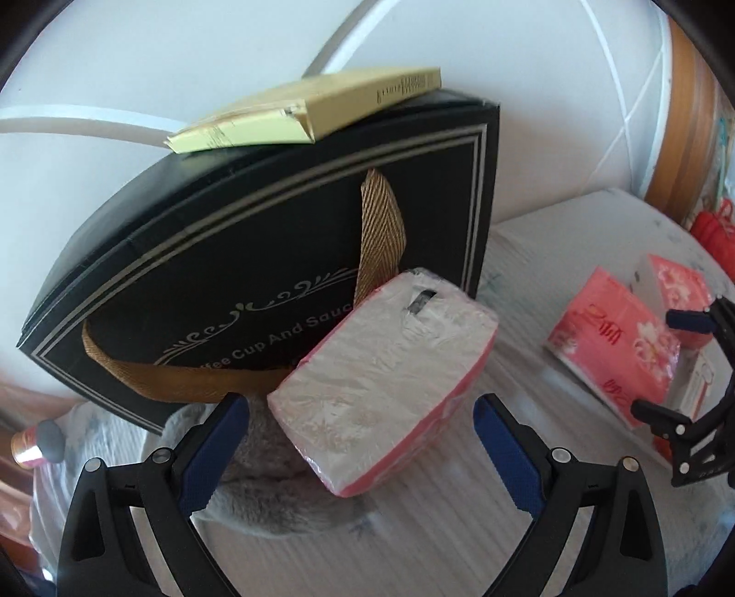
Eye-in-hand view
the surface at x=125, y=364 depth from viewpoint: 0.092 m
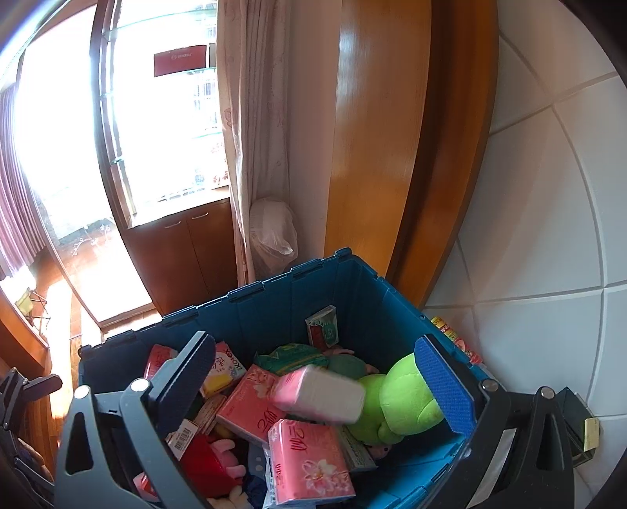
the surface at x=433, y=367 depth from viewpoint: 0.088 m
